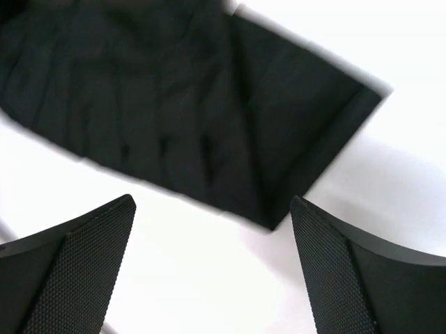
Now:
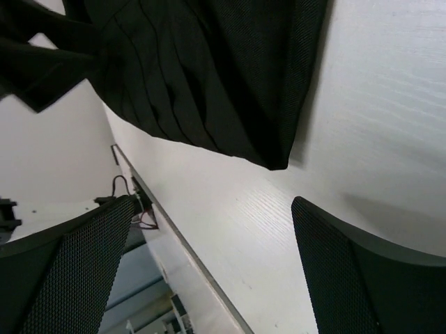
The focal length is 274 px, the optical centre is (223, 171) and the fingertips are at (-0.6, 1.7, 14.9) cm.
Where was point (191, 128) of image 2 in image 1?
[187, 180]
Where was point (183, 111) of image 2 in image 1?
[181, 163]
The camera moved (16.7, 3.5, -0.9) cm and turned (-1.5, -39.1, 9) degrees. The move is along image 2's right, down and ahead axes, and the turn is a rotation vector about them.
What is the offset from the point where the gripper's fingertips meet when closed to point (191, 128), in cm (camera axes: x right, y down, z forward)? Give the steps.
In image 1: (187, 180)
Lens distortion: small
Corrected for the turn = (187, 180) rotated by (1.5, 39.1, -9) degrees = (392, 163)
Parallax in x = 392 - 191 = 201 px
Pixels from centre = 392 - 223 = 169 px
Depth = (focal length * move right - pixels from centre * move ahead) / parallax = (274 * 16.7 - 169 * (-0.9)) / 201 = (4575.8 - (-152.1)) / 201 = 4727.9 / 201 = 23.5 cm
Right of the camera = (x - centre x) * depth / focal length = (191 - 223) * 23.5 / 274 = -2.7 cm
Down from the camera = (y - centre y) * depth / focal length = (128 - 171) * 23.5 / 274 = -3.7 cm
Offset = (right, down, depth) - fingertips = (-2.7, -3.7, 23.5) - (-0.6, 1.7, 14.9) = (-2.1, -5.4, 8.6) cm
If I closed now, would that point be between the fingertips? no
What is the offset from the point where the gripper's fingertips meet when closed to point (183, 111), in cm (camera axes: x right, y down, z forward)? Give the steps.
In image 1: (181, 163)
Lens distortion: small
Corrected for the turn = (181, 163) rotated by (1.5, 39.1, -9) degrees = (381, 145)
Parallax in x = 381 - 183 = 198 px
Pixels from centre = 381 - 223 = 158 px
Depth = (focal length * move right - pixels from centre * move ahead) / parallax = (274 * 16.7 - 158 * (-0.9)) / 198 = (4575.8 - (-142.2)) / 198 = 4718 / 198 = 23.8 cm
Right of the camera = (x - centre x) * depth / focal length = (183 - 223) * 23.8 / 274 = -3.5 cm
Down from the camera = (y - centre y) * depth / focal length = (111 - 171) * 23.8 / 274 = -5.2 cm
Offset = (right, down, depth) - fingertips = (-3.5, -5.2, 23.8) - (-0.6, 1.7, 14.9) = (-2.9, -6.9, 8.9) cm
If I closed now, would that point be between the fingertips? no
